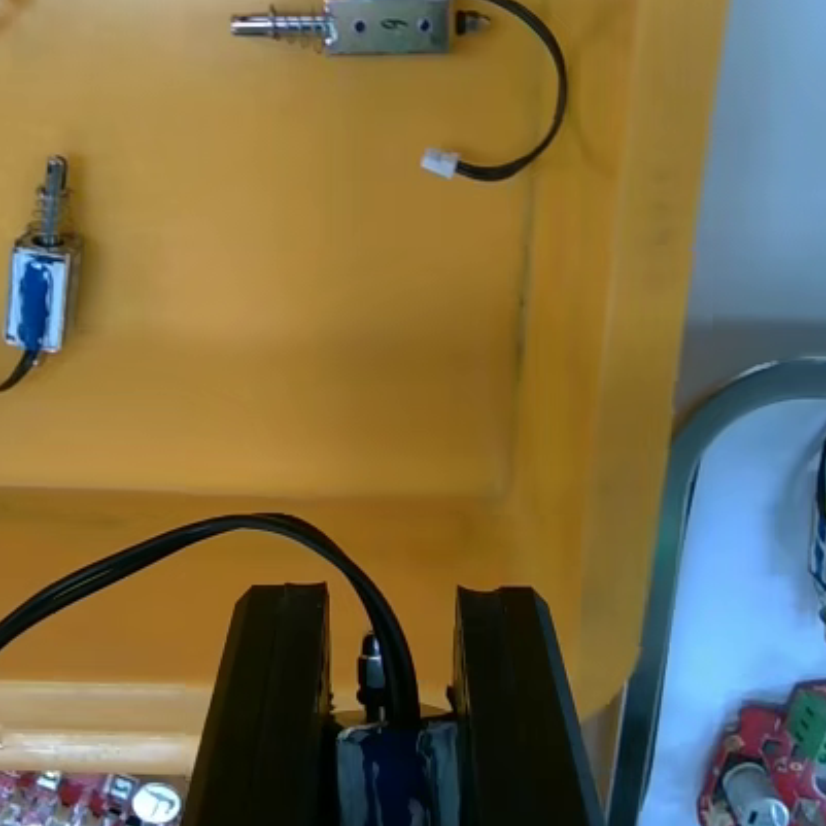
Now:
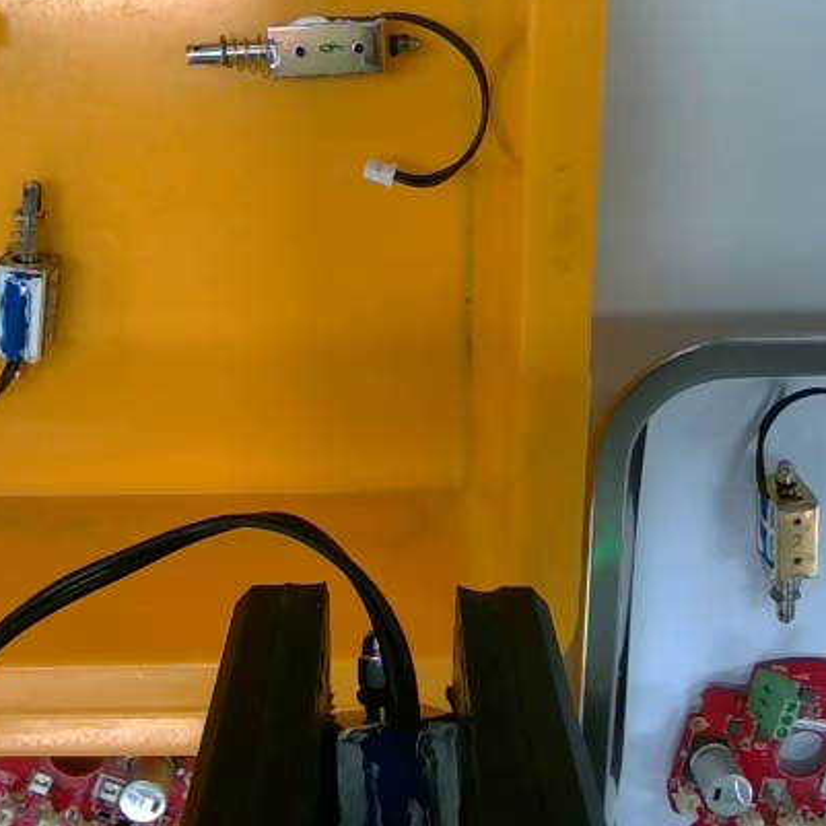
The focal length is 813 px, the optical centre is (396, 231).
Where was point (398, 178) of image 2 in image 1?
[460, 169]
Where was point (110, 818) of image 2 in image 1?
[120, 815]
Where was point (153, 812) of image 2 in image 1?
[167, 814]
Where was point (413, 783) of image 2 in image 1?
moved
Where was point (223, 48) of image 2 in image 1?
[273, 19]
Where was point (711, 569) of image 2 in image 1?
[759, 587]
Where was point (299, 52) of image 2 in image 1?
[359, 27]
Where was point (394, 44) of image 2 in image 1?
[461, 21]
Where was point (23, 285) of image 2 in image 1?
[44, 269]
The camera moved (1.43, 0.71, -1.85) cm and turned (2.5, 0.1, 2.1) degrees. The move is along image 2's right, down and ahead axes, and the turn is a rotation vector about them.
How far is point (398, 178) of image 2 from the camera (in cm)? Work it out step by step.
Same point in image 1: (460, 169)
Lens distortion: small
With the camera's turn undone = (460, 169) rotated by (-2.5, -0.1, -2.1) degrees = (457, 202)
Parallax in x = 457 - 398 = 59 px
Pixels from centre = 457 - 396 = 61 px
Depth = (focal length * move right - pixels from centre * move ahead) / parallax = (813 * 1.43 - 61 * (-1.85)) / 59 = (1162.59 - (-112.85)) / 59 = 1275.44 / 59 = 21.6 cm
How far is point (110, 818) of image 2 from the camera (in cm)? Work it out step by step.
Same point in image 1: (120, 815)
Lens distortion: too large to triangulate
Depth ≈ 28.8 cm
